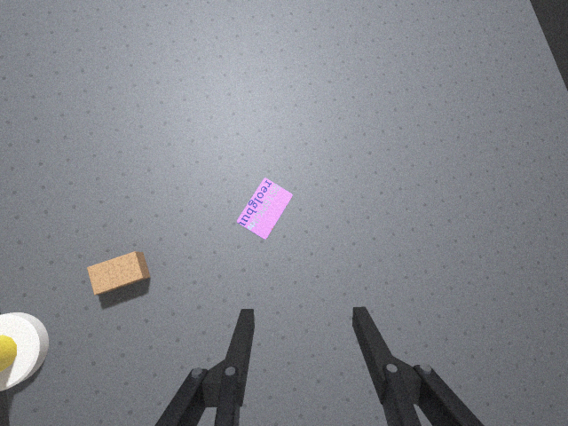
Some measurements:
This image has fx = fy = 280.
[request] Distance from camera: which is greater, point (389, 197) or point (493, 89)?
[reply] Point (493, 89)
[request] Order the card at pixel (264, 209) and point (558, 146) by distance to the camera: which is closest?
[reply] The card at pixel (264, 209)
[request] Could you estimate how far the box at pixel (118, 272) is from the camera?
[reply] Approx. 368 millimetres
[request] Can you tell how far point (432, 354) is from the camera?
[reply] Approx. 442 millimetres
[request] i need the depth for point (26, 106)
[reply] Approx. 421 millimetres
